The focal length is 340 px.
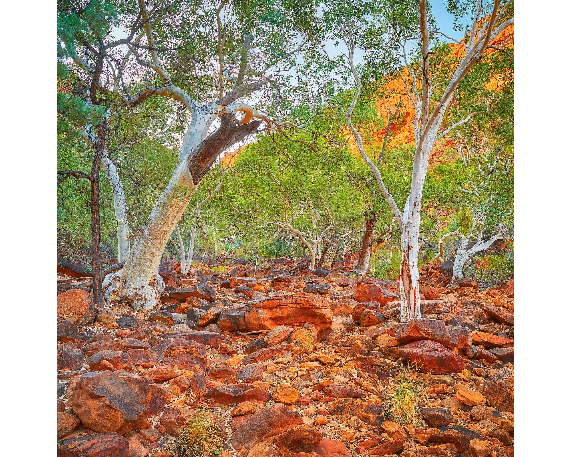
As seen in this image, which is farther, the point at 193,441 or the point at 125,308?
the point at 125,308

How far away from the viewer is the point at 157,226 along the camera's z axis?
5828 mm

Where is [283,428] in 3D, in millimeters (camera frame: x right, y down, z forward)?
(-14, 1308, 2201)

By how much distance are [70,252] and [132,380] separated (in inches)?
329

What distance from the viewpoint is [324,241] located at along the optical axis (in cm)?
1775

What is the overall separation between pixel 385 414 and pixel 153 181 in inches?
290

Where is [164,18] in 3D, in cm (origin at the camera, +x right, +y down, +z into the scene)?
(-150, -259, 416)

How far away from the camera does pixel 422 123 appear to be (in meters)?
4.64

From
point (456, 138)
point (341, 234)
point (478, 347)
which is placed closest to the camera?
point (478, 347)

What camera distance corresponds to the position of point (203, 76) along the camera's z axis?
218 inches

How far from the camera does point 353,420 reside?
248cm

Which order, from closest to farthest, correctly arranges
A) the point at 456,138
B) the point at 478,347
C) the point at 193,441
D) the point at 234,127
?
the point at 193,441
the point at 478,347
the point at 234,127
the point at 456,138

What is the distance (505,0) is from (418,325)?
4787 millimetres

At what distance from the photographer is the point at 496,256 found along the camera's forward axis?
878 centimetres

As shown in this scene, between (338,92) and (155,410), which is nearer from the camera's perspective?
(155,410)

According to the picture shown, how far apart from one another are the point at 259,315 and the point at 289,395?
1.89m

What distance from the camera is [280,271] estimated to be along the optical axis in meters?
14.4

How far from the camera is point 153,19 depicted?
4.30m

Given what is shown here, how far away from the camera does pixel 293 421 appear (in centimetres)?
226

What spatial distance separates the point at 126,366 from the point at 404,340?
2906 millimetres

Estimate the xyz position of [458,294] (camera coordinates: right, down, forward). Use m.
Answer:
(4.23, 1.61, 8.21)

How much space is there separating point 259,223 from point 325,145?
5.17m

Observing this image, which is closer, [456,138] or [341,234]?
[456,138]
